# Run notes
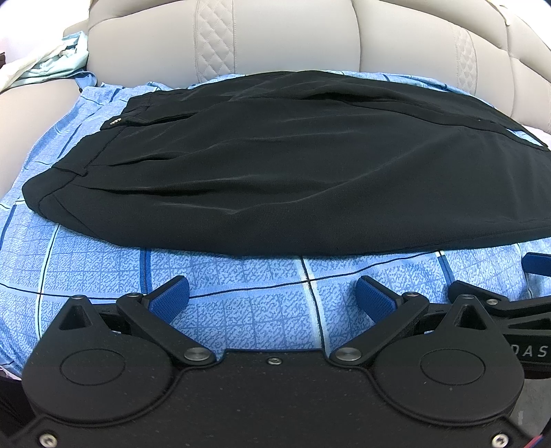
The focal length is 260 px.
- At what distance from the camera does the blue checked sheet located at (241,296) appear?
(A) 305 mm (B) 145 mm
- B
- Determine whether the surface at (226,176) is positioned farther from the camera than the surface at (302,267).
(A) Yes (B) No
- A
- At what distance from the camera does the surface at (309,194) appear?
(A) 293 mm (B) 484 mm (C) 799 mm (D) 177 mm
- D
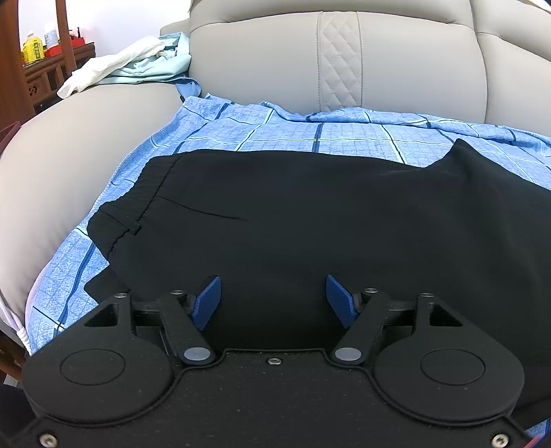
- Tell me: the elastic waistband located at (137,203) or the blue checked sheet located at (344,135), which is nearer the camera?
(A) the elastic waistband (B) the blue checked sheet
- A
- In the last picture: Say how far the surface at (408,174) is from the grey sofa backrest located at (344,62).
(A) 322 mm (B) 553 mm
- A
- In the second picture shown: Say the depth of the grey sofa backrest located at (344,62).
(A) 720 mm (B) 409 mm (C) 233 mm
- B
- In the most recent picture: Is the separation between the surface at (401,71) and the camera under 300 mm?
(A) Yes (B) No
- B
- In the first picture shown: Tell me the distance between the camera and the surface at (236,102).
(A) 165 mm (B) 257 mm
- B
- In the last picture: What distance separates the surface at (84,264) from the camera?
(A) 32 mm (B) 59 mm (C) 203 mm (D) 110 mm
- C
